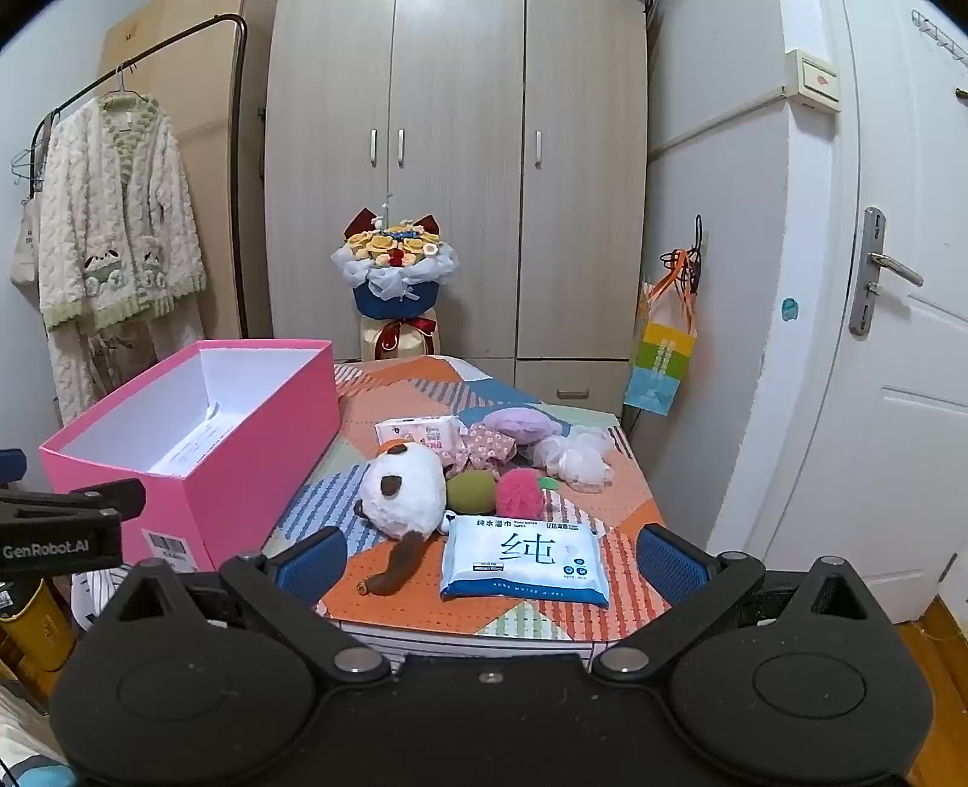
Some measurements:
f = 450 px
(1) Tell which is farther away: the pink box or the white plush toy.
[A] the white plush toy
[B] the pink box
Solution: [A]
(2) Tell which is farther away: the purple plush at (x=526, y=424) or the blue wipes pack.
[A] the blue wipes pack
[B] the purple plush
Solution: [B]
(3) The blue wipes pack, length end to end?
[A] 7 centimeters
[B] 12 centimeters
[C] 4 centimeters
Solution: [B]
